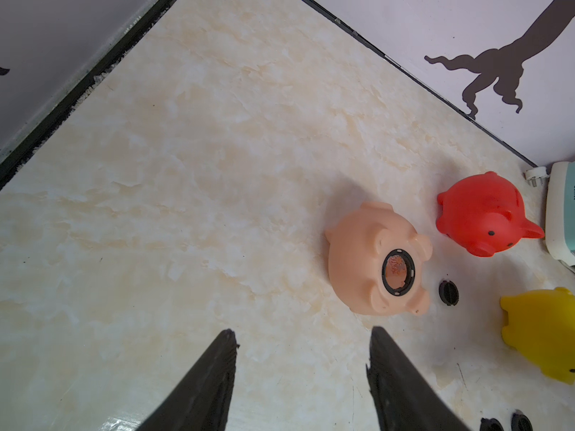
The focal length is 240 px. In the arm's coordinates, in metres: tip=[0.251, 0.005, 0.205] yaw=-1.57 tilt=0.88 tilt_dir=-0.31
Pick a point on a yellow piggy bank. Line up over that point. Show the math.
Yellow piggy bank: at (555, 331)
Spot straight below the gripper: (240, 317)
Offset right in the image: about 0.424 m
Offset up in the image: about -0.023 m
Image right, in the arm's axes = (cos(yaw), sin(yaw)) = (cos(-1.57), sin(-1.57)) = (0.001, -1.000)
Image up, in the arm's axes = (-sin(yaw), cos(yaw)) = (1.000, 0.001)
Move = offset right * image right + offset up * image up = 0.424 * (0.001, -1.000) + (-0.023) * (1.000, 0.001) = (-0.023, -0.424) m
New position = tip + move = (0.251, 0.005) + (-0.023, -0.424) = (0.228, -0.419) m
Distance to move = sqrt((-0.023)^2 + (-0.424)^2) = 0.425 m
Lined up to begin with (within 0.02 m)? 0.425 >= 0.02, so no
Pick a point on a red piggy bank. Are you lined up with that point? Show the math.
Red piggy bank: at (483, 220)
Spot straight below the gripper: (240, 317)
Offset right in the image: about 0.315 m
Offset up in the image: about 0.114 m
Image right, in the arm's axes = (cos(yaw), sin(yaw)) = (cos(-1.57), sin(-1.57)) = (0.001, -1.000)
Image up, in the arm's axes = (-sin(yaw), cos(yaw)) = (1.000, 0.001)
Move = offset right * image right + offset up * image up = 0.315 * (0.001, -1.000) + 0.114 * (1.000, 0.001) = (0.114, -0.315) m
New position = tip + move = (0.251, 0.005) + (0.114, -0.315) = (0.365, -0.310) m
Distance to move = sqrt(0.114^2 + (-0.315)^2) = 0.335 m
Lined up (within 0.02 m)? 0.335 >= 0.02, so no
